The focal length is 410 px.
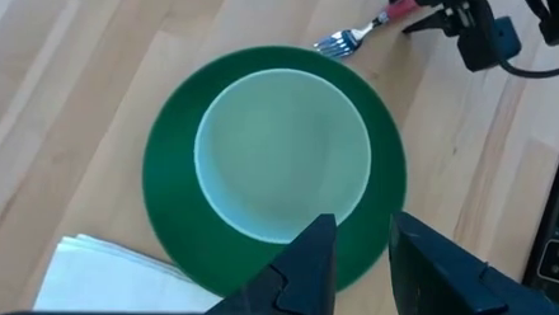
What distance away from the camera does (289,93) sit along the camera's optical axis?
0.386 m

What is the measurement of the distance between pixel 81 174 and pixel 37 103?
0.278 feet

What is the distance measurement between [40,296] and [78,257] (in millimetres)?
47

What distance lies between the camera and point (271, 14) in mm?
454

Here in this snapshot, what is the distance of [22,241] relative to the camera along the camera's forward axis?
415 mm

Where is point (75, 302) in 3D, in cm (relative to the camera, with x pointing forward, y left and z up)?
(39.7, 18.9, -13.6)

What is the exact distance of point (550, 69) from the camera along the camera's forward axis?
0.465 meters

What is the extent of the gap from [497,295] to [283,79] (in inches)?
12.69

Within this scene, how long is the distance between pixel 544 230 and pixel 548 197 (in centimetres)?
3.9

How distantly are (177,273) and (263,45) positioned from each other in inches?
9.95

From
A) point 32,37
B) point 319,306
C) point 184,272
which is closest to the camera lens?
point 319,306

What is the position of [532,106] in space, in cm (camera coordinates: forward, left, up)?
(45.9, -29.9, 6.1)

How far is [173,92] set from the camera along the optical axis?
0.439 m

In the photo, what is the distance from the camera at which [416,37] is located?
460 mm

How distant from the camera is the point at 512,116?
456 mm

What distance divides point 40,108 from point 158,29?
14.1 cm

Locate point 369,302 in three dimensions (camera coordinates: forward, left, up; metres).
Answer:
(0.421, -0.094, -0.152)

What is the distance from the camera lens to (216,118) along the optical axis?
367mm

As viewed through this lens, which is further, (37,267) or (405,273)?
(37,267)

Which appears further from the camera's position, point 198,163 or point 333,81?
point 333,81

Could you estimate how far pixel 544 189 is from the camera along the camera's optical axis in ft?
1.471

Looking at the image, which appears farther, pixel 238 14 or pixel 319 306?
pixel 238 14

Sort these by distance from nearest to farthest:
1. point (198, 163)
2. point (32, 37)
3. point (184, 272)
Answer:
point (198, 163) → point (184, 272) → point (32, 37)
